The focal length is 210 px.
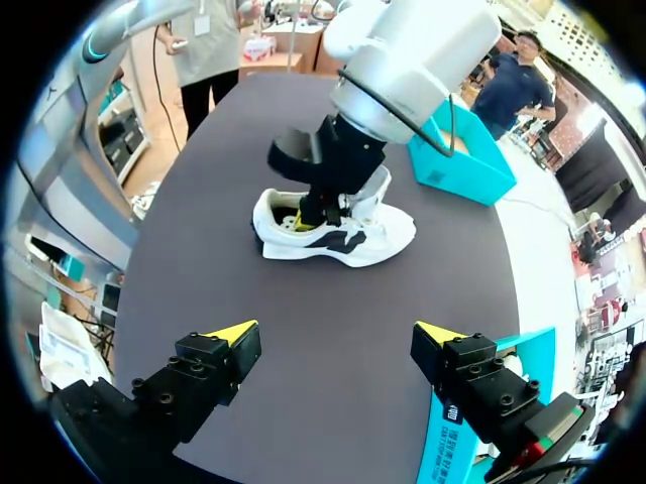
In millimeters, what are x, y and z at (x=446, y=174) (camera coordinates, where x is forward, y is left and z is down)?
(467, -278, -186)

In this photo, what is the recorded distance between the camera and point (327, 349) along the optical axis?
0.32m

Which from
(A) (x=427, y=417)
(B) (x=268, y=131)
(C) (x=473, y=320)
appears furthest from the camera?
(B) (x=268, y=131)

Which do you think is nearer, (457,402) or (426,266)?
(457,402)

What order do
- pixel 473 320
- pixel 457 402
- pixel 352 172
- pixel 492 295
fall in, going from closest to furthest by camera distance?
pixel 457 402, pixel 352 172, pixel 473 320, pixel 492 295

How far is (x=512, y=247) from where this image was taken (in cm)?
51.2

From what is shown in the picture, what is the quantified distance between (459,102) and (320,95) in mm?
4451

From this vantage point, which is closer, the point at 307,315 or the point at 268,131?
the point at 307,315

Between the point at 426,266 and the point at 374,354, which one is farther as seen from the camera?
the point at 426,266

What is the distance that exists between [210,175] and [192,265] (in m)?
0.21

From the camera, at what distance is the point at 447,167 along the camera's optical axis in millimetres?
444

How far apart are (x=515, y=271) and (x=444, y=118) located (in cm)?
60.8

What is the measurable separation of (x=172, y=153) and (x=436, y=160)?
199.9 cm

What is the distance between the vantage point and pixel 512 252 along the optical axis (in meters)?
0.50

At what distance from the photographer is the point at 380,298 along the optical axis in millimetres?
369

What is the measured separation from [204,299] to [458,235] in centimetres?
56.9

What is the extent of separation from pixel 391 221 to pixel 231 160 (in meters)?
0.39

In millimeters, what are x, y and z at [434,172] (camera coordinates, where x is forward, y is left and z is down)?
(468, -243, -188)

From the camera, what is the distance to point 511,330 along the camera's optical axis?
395 millimetres

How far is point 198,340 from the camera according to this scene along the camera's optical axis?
0.07 metres

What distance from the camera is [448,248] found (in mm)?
447

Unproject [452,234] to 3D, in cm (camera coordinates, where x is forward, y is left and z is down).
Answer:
(46.6, -28.3, -3.4)

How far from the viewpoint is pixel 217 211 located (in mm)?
374
